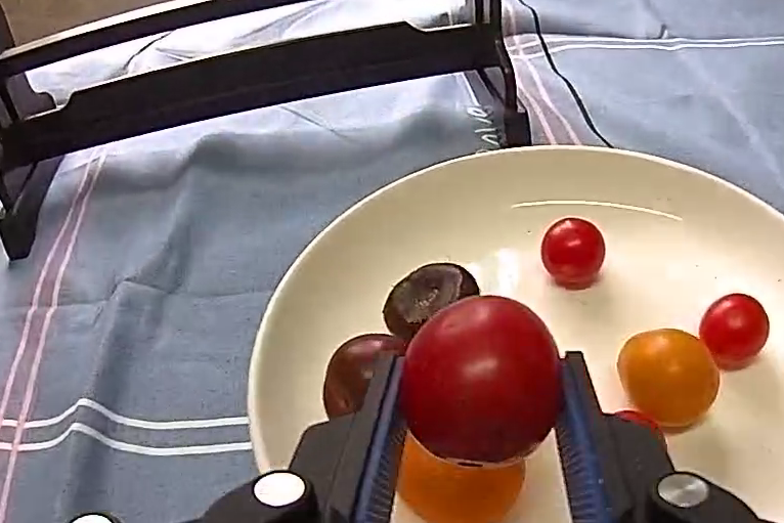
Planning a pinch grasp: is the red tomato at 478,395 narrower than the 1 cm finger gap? nope
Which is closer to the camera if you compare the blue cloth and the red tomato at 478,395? the red tomato
